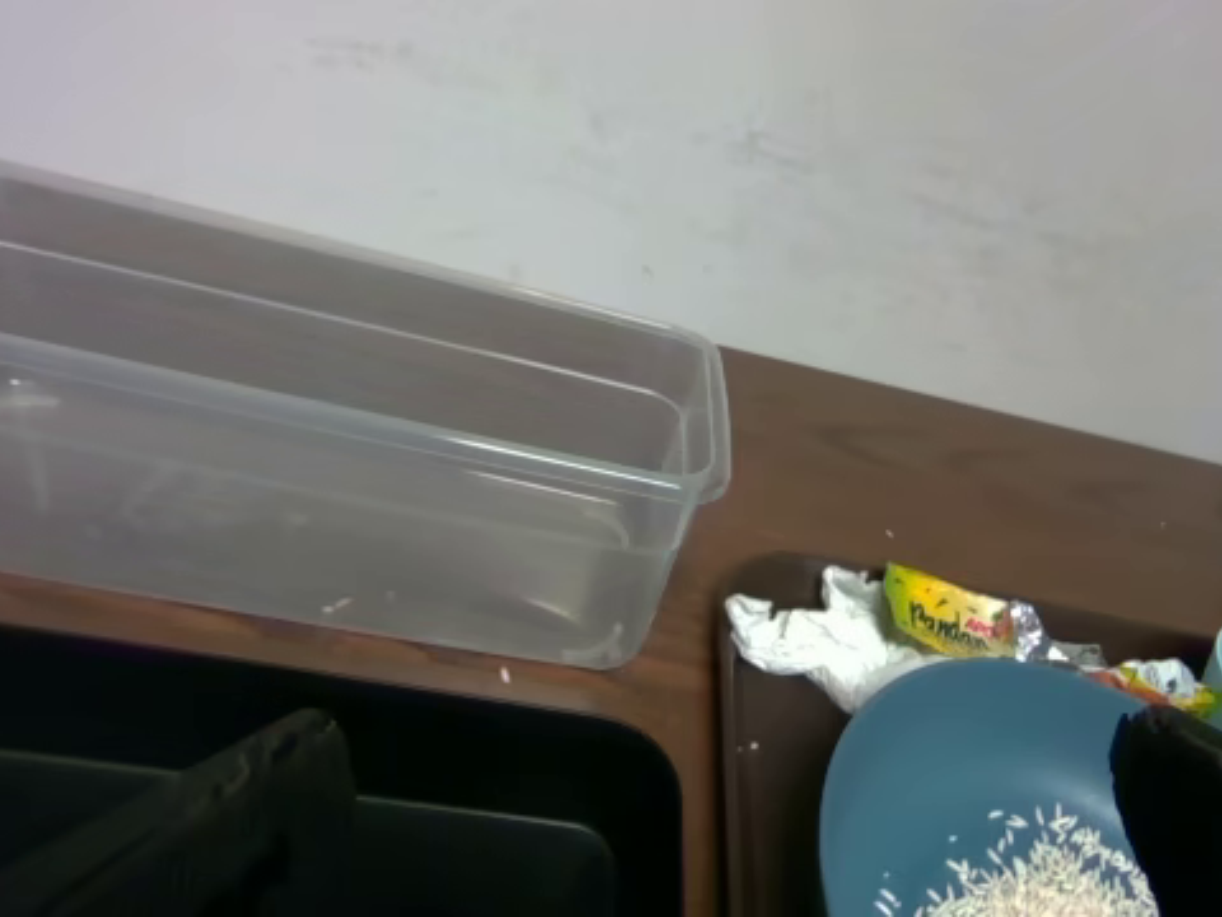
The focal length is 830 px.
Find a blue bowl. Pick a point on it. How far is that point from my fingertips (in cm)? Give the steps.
Where the fingertips would meet: pixel (721, 753), depth ~ 9.5 cm
Blue bowl: pixel (981, 737), depth ~ 29.9 cm
Ahead = object depth - fingertip depth = 29.9 - 9.5 = 20.4 cm
Right of the fingertips ~ 9.2 cm
Down from the fingertips ~ 6.7 cm
Distance = sqrt(ahead**2 + right**2 + down**2) = sqrt(20.4**2 + 9.2**2 + 6.7**2) = 23.4 cm
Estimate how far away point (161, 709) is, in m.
0.234
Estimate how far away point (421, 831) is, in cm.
24.6
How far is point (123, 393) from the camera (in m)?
0.238
